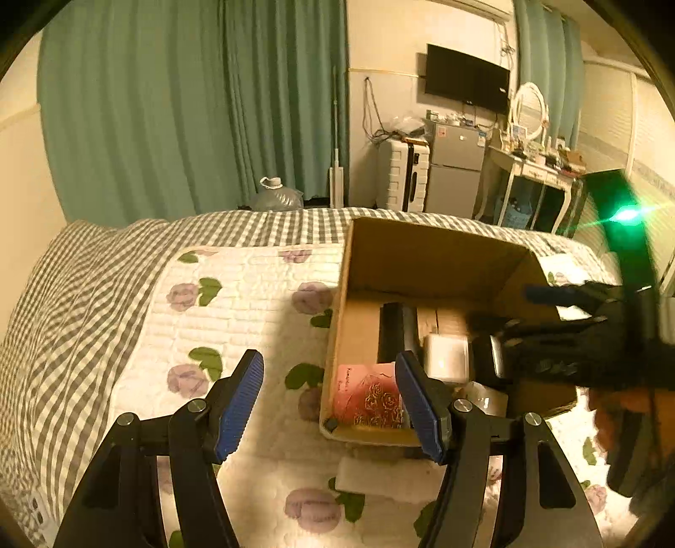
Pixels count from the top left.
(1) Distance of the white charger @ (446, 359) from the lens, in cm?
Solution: 24.1 cm
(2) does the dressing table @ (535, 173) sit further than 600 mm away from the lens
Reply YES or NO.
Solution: YES
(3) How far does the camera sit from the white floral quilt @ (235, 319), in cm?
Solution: 28.4 cm
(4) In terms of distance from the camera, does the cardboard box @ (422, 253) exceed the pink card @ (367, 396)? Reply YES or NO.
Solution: YES
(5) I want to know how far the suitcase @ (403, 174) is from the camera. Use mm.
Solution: 1527 mm
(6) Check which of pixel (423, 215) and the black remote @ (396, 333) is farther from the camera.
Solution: Pixel (423, 215)
